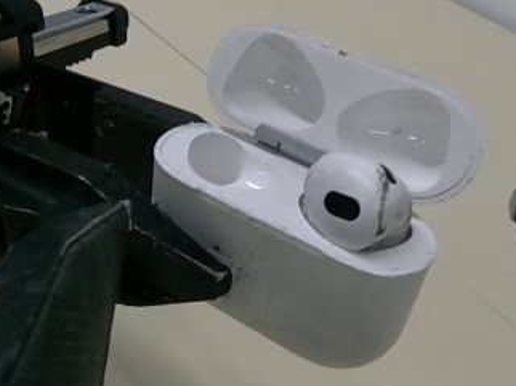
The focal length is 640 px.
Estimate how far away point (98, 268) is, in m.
0.084
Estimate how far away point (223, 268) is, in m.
0.104
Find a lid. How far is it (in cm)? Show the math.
Position in the image: (279, 79)
Opposite edges: (215, 56), (478, 162)
Span in the image = √((478 − 215)² + (162 − 56)²) = 284 px
Actual span ≈ 5.4 cm
Depth = focal length × actual span / span in the image = 640 × 5.4 / 284 = 12.2 cm
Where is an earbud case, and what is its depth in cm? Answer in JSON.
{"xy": [337, 305], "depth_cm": 9.9}
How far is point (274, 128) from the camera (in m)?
0.121
